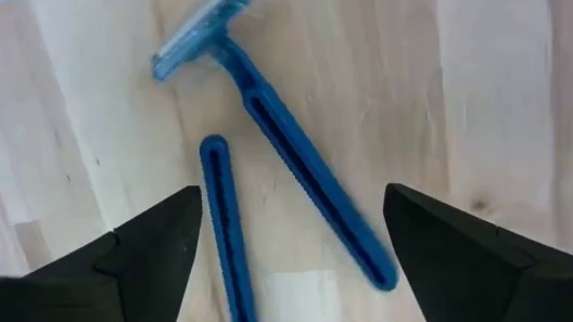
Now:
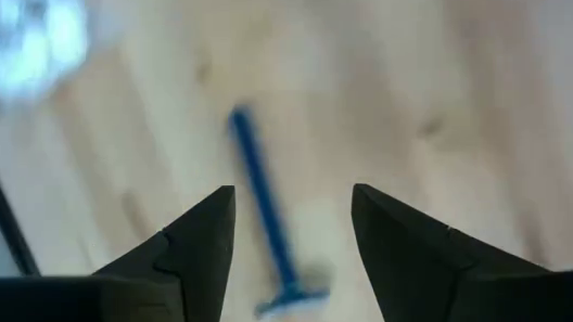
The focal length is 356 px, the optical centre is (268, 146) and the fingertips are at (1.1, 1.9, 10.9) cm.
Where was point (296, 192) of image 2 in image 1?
[278, 261]
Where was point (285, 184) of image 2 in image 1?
[266, 246]
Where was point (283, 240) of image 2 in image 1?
[252, 314]
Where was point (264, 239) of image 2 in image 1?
[226, 309]
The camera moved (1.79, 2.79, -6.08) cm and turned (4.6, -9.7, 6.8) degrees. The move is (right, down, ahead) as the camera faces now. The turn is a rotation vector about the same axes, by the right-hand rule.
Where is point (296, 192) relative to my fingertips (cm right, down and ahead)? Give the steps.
In image 1: (278, 261)
Lens distortion: small
Without the rotation = (278, 261) rotated by (-4.6, 9.7, -6.8) degrees = (357, 291)
Disparity in y = 291 - 192 = 99 px
Pixels from centre = 291 - 146 = 145 px
Depth = (focal length * move down - pixels from centre * move ahead) / disparity = (356 * 2.79 - 145 * (-6.08)) / 99 = (993.24 - (-881.6)) / 99 = 1874.84 / 99 = 18.9 cm
Right of the camera = (x - centre x) * depth / focal length = (296 - 268) * 18.9 / 356 = 1.5 cm
Down from the camera = (y - centre y) * depth / focal length = (192 - 146) * 18.9 / 356 = 2.4 cm
Offset = (right, down, depth) - fingertips = (1.5, 2.4, 18.9) - (1.1, 1.9, 10.9) = (0.4, 0.5, 8.0) cm
Would the fingertips close on that exact spot? no
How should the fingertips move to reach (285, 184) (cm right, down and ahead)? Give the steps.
In image 1: (266, 246)
Lens distortion: small
Without the rotation = (266, 246) rotated by (-4.6, 9.7, -6.8) degrees = (342, 275)
Disparity in y = 275 - 184 = 91 px
Pixels from centre = 275 - 146 = 129 px
Depth = (focal length * move down - pixels from centre * move ahead) / disparity = (356 * 2.79 - 129 * (-6.08)) / 91 = (993.24 - (-784.32)) / 91 = 1777.56 / 91 = 19.5 cm
Right of the camera = (x - centre x) * depth / focal length = (285 - 268) * 19.5 / 356 = 0.9 cm
Down from the camera = (y - centre y) * depth / focal length = (184 - 146) * 19.5 / 356 = 2.1 cm
Offset = (right, down, depth) - fingertips = (0.9, 2.1, 19.5) - (1.1, 1.9, 10.9) = (-0.2, 0.2, 8.6) cm
Would the fingertips close on that exact spot? no
